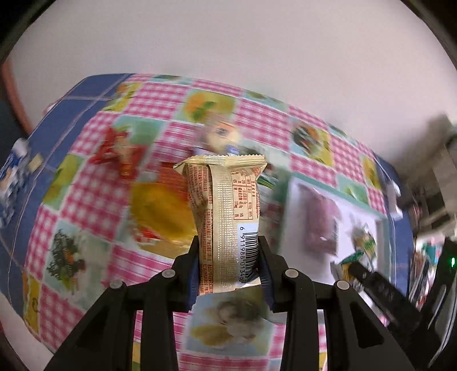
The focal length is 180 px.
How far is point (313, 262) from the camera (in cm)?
23.8
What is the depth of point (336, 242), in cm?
22.7
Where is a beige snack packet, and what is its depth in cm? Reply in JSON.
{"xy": [221, 183], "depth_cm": 8.9}
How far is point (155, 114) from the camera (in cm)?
30.9
